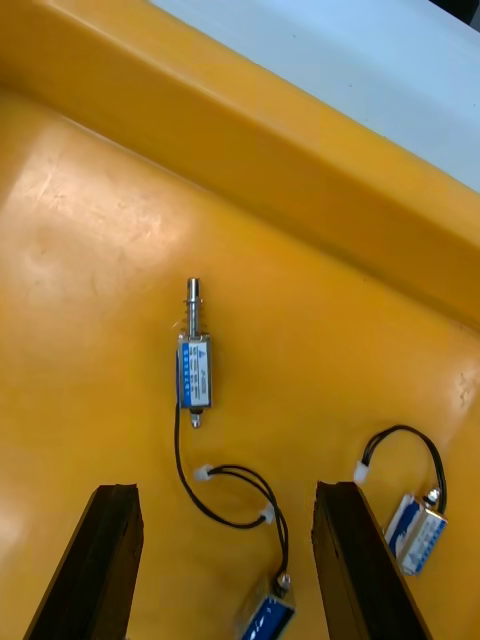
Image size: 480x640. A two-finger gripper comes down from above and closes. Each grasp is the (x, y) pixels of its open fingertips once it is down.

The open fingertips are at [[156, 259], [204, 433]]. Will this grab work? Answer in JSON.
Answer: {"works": false, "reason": "blocked"}

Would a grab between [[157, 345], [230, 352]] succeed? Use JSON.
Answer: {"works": true}

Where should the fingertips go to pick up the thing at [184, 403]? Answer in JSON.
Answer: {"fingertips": [[151, 341], [233, 340]]}

